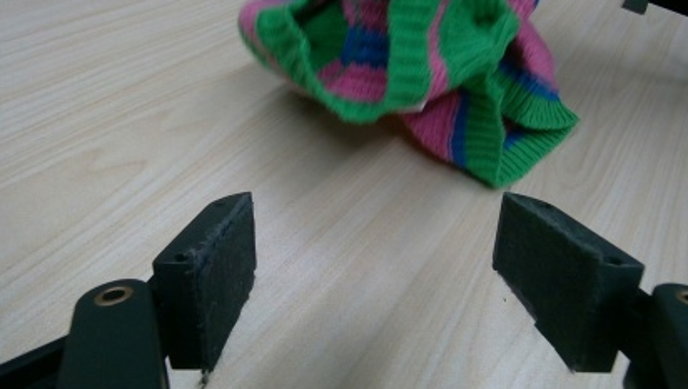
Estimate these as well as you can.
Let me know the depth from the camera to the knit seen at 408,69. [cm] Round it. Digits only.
14
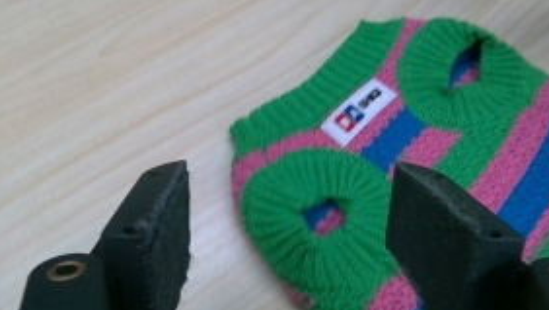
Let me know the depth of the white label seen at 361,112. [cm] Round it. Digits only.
20
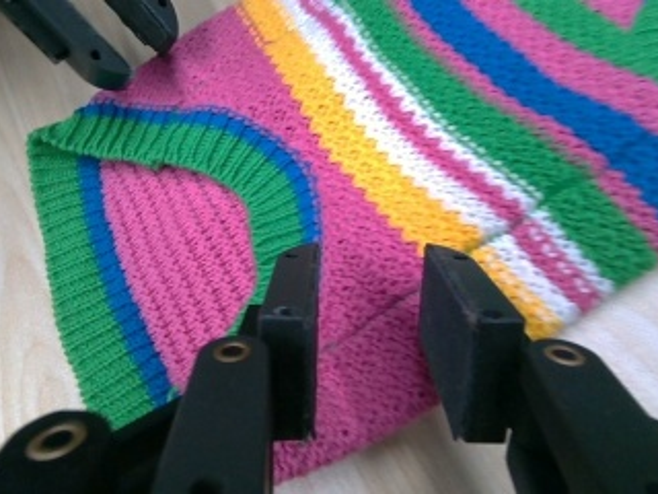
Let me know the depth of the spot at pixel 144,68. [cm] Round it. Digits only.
17
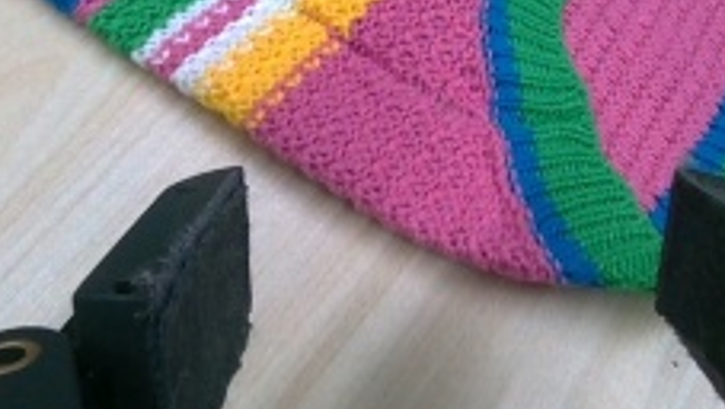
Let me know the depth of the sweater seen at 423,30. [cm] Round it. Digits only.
16
